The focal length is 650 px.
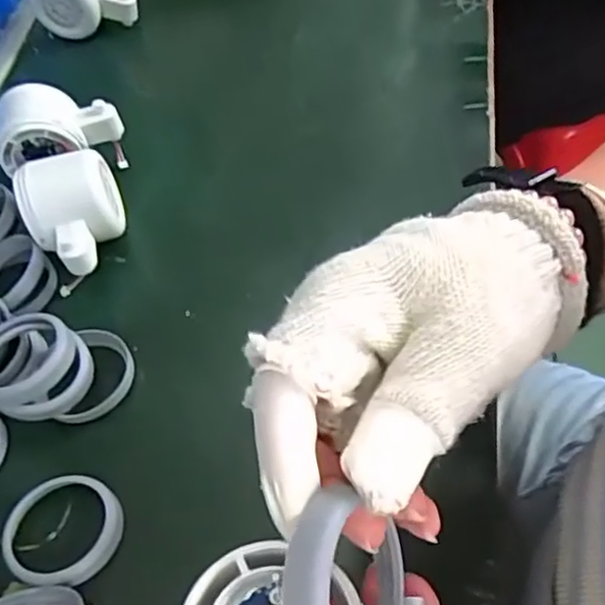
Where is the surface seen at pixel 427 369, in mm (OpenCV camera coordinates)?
(37, 20, 190)

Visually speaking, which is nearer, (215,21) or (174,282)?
(174,282)

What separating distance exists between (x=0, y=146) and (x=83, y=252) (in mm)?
119

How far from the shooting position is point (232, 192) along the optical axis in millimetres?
507

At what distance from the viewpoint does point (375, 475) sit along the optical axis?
17.5cm

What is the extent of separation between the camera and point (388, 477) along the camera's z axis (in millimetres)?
176

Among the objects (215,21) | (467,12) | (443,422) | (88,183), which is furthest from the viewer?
(215,21)

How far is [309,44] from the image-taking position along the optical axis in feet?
2.010

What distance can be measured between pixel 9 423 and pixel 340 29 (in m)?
0.439

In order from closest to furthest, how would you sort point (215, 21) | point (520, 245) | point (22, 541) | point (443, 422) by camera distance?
point (443, 422) → point (520, 245) → point (22, 541) → point (215, 21)

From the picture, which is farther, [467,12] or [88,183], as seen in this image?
[467,12]

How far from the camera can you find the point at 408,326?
0.205 metres

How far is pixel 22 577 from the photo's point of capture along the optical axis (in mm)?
327

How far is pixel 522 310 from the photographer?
8.09 inches

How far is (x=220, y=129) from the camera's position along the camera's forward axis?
53.7cm

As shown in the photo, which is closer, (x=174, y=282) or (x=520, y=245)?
(x=520, y=245)

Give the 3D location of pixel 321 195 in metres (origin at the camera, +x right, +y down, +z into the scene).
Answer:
(0.016, -0.078, 0.505)

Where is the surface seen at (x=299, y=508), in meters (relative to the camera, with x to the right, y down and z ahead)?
(-0.001, 0.057, 0.174)

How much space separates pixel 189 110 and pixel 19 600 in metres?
0.393

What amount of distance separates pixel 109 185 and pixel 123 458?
19.1 cm

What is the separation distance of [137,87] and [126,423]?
315 millimetres

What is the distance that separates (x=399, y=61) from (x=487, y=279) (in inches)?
15.79

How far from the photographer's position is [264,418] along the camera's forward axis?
7.35 inches
